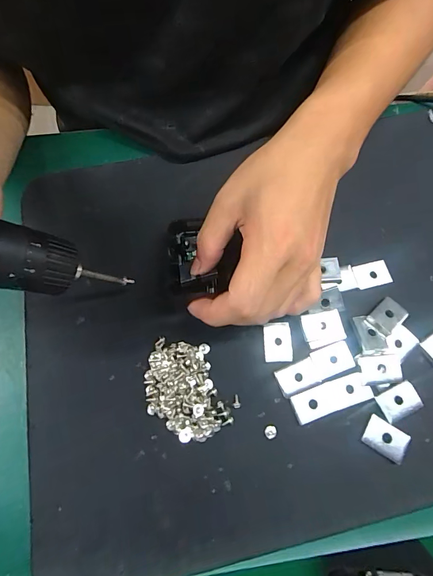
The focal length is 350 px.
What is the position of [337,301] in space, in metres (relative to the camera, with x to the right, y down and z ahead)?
(0.091, 0.009, 0.263)

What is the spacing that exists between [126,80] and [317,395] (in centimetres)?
27.0

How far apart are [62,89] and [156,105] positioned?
77mm

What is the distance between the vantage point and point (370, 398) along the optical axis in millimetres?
249

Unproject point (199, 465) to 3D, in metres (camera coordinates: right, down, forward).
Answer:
(-0.011, 0.116, 0.238)

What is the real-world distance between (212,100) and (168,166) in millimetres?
66

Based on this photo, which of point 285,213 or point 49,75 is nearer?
point 285,213

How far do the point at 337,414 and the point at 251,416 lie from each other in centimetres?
6.0

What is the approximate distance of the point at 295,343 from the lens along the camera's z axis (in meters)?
0.26

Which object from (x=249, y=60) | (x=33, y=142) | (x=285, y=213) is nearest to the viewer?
(x=285, y=213)

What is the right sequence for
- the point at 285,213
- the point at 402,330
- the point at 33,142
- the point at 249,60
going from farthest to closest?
the point at 33,142 > the point at 402,330 > the point at 249,60 > the point at 285,213

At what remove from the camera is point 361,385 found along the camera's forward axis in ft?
0.81

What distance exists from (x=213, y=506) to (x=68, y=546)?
3.58 inches

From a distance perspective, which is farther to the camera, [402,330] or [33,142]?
[33,142]

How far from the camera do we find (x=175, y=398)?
0.799ft

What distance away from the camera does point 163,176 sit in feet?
0.98

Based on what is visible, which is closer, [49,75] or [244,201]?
[244,201]

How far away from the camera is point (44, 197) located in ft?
0.95

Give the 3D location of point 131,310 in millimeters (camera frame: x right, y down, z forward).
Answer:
(-64, 17, 266)

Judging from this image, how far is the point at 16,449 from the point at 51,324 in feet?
0.28

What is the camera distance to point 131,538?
22.6 centimetres

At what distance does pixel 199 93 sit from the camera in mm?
262

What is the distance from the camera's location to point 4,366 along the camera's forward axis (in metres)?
0.26
